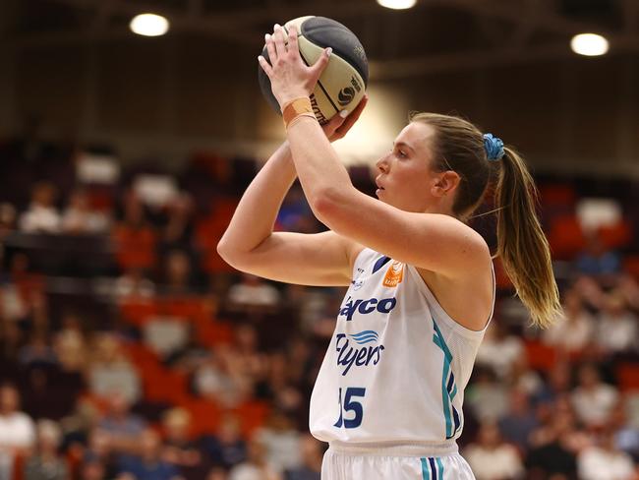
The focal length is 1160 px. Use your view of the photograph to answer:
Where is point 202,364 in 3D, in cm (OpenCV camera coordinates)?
(-120, 127, 1190)

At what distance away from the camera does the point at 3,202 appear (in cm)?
1305

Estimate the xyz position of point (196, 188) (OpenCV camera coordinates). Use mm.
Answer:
(-1686, -705, 15898)

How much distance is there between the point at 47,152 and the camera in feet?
48.4

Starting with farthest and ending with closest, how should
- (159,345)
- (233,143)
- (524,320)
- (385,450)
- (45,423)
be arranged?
1. (233,143)
2. (524,320)
3. (159,345)
4. (45,423)
5. (385,450)

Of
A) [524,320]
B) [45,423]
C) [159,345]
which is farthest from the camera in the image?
[524,320]

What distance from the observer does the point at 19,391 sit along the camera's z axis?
1027cm

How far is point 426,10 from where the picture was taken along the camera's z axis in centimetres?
1805

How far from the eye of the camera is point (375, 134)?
18812mm

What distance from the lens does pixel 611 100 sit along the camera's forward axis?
67.1 feet

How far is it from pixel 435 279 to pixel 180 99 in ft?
50.3

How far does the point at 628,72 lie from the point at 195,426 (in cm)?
1236

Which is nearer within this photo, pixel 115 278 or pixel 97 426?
pixel 97 426

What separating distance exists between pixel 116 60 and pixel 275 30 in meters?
14.9

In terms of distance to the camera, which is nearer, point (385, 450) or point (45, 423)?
point (385, 450)

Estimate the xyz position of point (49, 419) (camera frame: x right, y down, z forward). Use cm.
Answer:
(-233, 155, 1003)

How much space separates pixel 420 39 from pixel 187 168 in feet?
15.5

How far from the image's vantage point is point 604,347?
46.2 feet

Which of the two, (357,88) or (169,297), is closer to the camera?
(357,88)

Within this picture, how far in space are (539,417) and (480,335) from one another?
9516 mm

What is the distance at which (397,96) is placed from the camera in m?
19.5

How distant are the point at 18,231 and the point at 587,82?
11.6 meters

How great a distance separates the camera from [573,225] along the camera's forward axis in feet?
56.6
